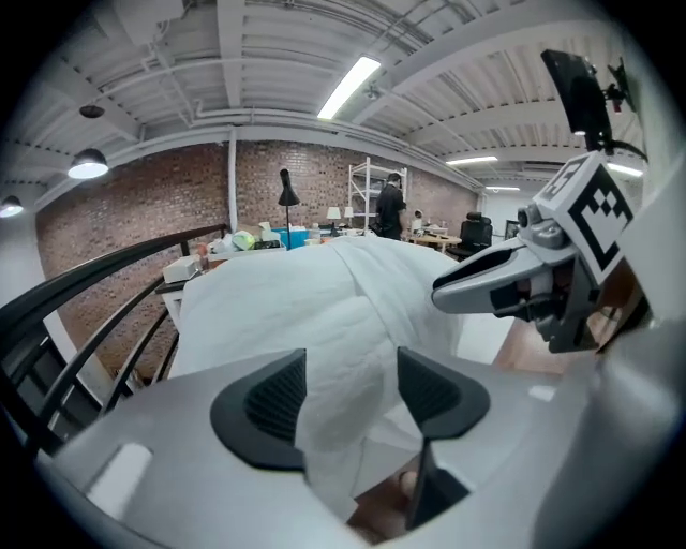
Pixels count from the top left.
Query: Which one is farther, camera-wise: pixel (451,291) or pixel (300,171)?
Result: The farther one is pixel (300,171).
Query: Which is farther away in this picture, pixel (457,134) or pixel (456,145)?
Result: Pixel (456,145) is the more distant one.
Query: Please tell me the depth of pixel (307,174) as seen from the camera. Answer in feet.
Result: 8.7 ft or so.
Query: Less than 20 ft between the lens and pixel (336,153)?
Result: Yes.
